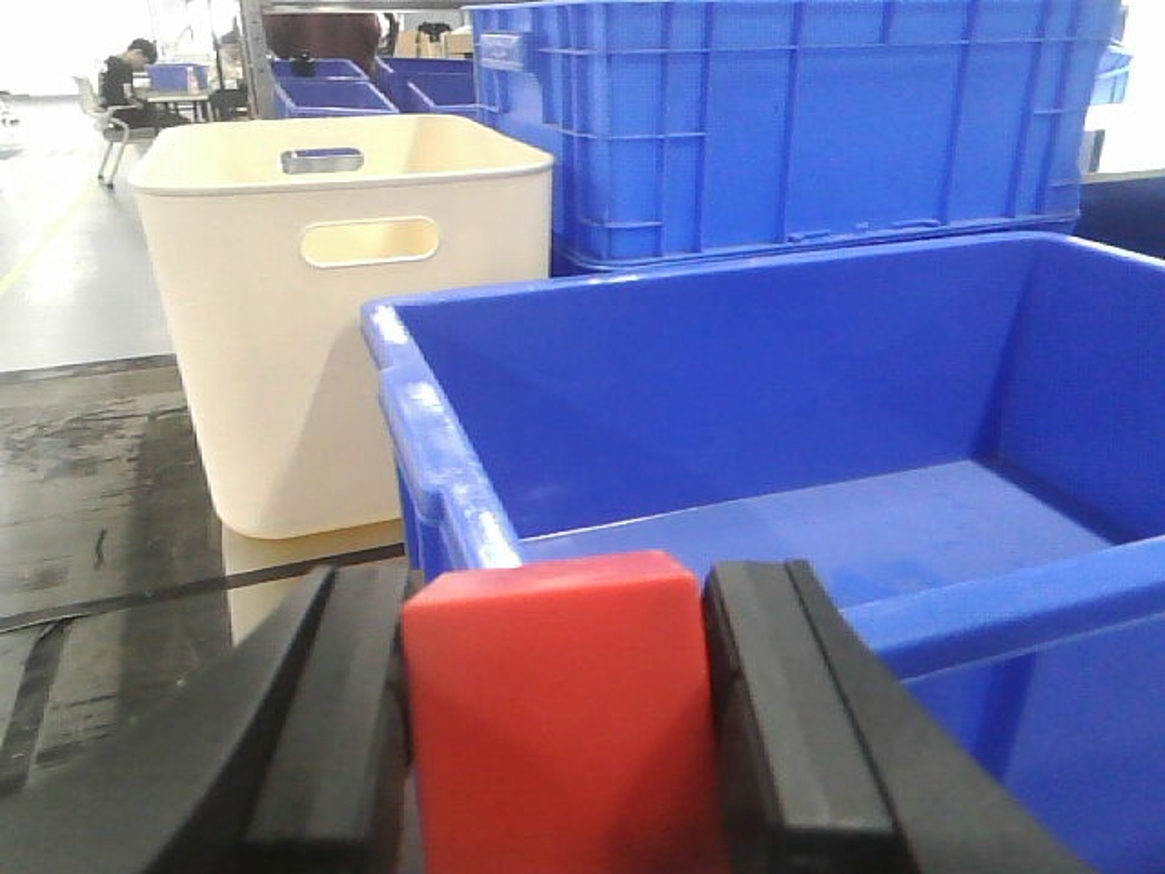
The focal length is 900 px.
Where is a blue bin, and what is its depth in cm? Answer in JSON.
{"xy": [770, 126], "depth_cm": 58.3}
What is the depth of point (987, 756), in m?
0.269
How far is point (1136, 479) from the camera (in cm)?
55.7
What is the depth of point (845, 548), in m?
0.556
